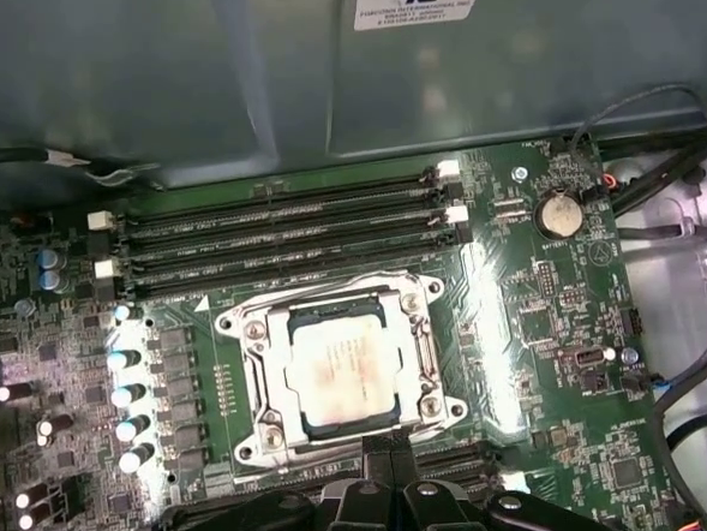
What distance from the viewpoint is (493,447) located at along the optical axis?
20.7cm

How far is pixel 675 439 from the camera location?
22.3 centimetres

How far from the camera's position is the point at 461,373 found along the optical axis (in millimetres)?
215

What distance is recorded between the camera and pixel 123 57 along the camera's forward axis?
119 mm

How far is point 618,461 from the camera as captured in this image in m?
0.22

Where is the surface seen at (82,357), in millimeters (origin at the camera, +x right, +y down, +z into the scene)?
(-115, 39, 202)

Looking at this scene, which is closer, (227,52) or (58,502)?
(227,52)

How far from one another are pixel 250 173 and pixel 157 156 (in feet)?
0.14

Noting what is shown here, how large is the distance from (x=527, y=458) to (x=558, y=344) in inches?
2.12

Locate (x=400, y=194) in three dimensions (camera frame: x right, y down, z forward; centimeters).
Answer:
(2.2, -3.3, 22.0)

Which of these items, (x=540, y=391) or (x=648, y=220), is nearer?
(x=540, y=391)

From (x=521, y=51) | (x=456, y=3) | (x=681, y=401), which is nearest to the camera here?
(x=456, y=3)

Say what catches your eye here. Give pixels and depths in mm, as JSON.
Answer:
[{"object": "coin battery", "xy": [559, 213], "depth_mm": 222}, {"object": "motherboard", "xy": [532, 336], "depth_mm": 220}, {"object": "cpu cover", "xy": [253, 382], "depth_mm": 204}]

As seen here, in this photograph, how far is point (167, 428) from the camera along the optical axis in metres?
0.20

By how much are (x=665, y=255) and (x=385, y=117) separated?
173 millimetres

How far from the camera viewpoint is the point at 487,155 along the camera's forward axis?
0.23 m

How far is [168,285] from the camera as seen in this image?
0.674ft

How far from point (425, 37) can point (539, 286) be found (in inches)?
5.36
